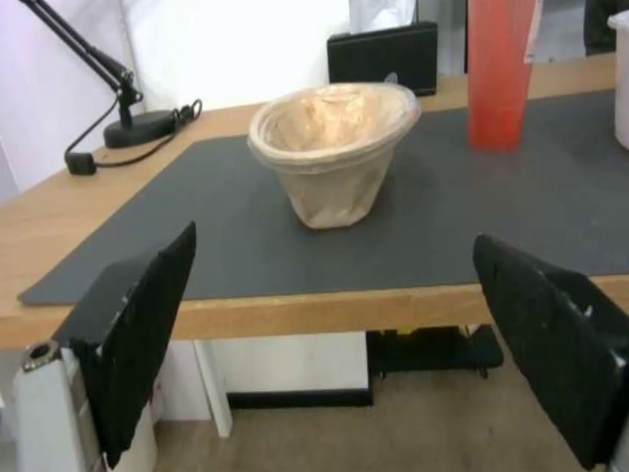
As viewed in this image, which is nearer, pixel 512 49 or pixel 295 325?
pixel 295 325

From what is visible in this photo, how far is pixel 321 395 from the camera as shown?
3.926ft

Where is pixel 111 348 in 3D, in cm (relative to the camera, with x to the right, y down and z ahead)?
(-4.4, 1.8, 7.7)

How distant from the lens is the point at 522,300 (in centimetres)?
10.0

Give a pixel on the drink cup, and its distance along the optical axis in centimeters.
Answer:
[503,60], 37.8 centimeters

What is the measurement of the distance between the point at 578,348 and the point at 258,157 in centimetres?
24.3

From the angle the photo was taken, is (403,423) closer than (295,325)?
No

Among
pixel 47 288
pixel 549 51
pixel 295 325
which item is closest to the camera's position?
pixel 295 325

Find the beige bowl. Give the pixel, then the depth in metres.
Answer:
[332, 153], 0.254 metres

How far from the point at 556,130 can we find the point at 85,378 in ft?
1.67

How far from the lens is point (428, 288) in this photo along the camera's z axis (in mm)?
253

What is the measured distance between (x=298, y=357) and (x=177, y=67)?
72.7 centimetres

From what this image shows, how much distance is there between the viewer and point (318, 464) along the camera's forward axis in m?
1.05

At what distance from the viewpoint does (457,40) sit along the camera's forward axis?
2.79 m

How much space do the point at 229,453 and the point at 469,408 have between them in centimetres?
76.0

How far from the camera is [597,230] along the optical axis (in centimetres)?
26.9

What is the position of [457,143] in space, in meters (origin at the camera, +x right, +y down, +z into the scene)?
(0.175, -0.085, 0.450)

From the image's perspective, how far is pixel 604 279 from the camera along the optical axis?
0.761 feet

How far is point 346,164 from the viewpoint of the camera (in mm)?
260
